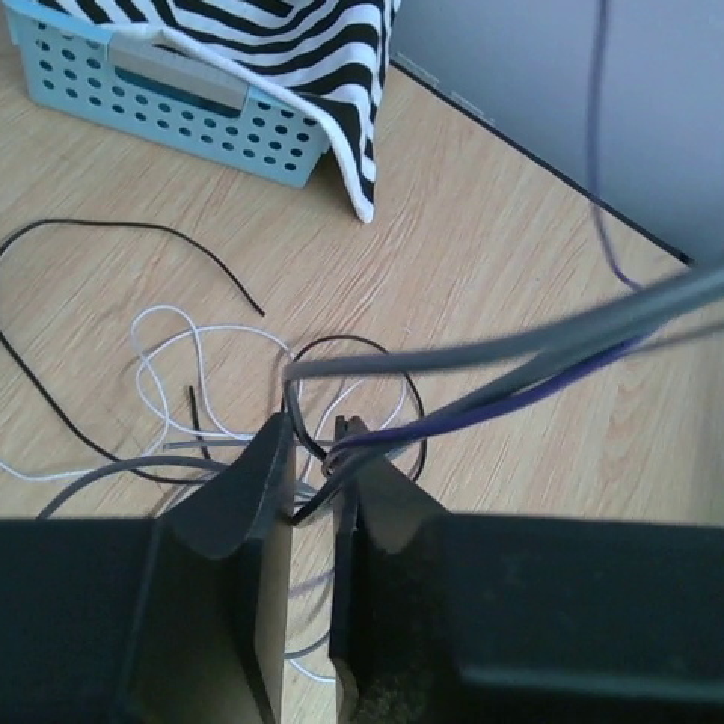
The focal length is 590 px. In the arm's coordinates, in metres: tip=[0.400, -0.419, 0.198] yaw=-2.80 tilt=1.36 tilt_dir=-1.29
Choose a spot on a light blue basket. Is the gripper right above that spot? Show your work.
Light blue basket: at (190, 113)
Where the gripper would land: (200, 554)
Error right in the picture ≈ -0.036 m
Error up in the picture ≈ 0.258 m
Picture right, in the arm's axes = (cos(yaw), sin(yaw)) = (cos(-2.80), sin(-2.80)) = (-0.942, -0.335)
Picture up, in the arm's axes = (-sin(yaw), cos(yaw)) = (0.335, -0.942)
Move = error right × picture right + error up × picture up = -0.036 × (-0.942, -0.335) + 0.258 × (0.335, -0.942) = (0.120, -0.231) m
Goal = tip + move = (0.400, -0.419) + (0.120, -0.231) = (0.520, -0.650) m
Length of the move = √(0.120² + (-0.231)²) = 0.260 m
Lined up (within 0.02 m)? 0.260 ≥ 0.02, so no
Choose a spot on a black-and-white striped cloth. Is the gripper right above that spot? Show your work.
Black-and-white striped cloth: at (297, 46)
Where the gripper would land: (200, 554)
Error right in the picture ≈ 0.032 m
Error up in the picture ≈ 0.345 m
Picture right, in the arm's axes = (cos(yaw), sin(yaw)) = (cos(-2.80), sin(-2.80)) = (-0.942, -0.335)
Picture up, in the arm's axes = (-sin(yaw), cos(yaw)) = (0.335, -0.942)
Move = error right × picture right + error up × picture up = 0.032 × (-0.942, -0.335) + 0.345 × (0.335, -0.942) = (0.085, -0.336) m
Goal = tip + move = (0.400, -0.419) + (0.085, -0.336) = (0.485, -0.755) m
Length of the move = √(0.085² + (-0.336)²) = 0.347 m
Lined up (within 0.02 m)? 0.347 ≥ 0.02, so no
